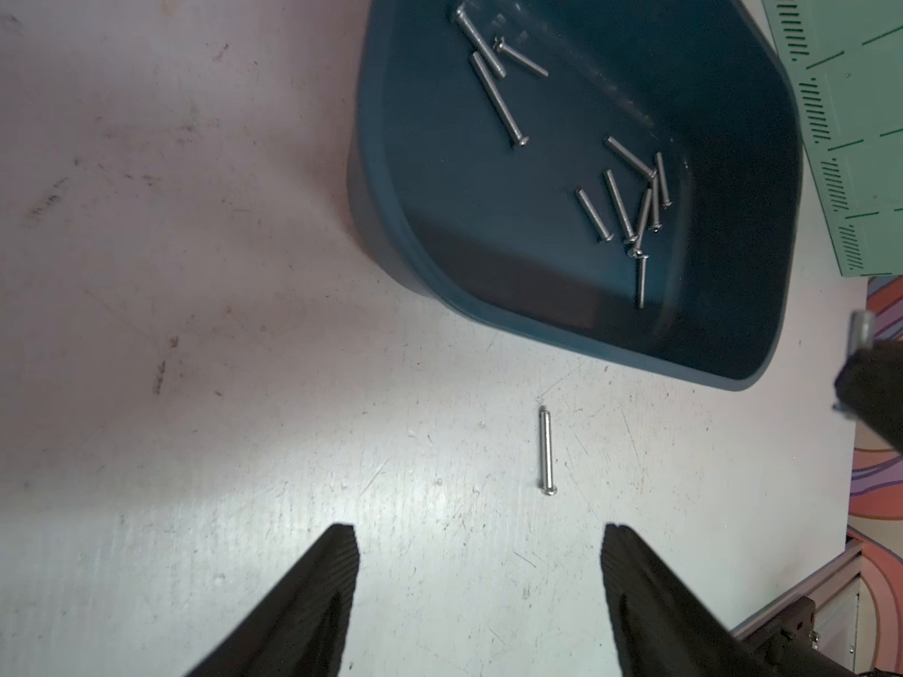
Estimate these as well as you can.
- offset from gripper axis to the screw located at <518, 137>: right by 2 cm, then up by 8 cm
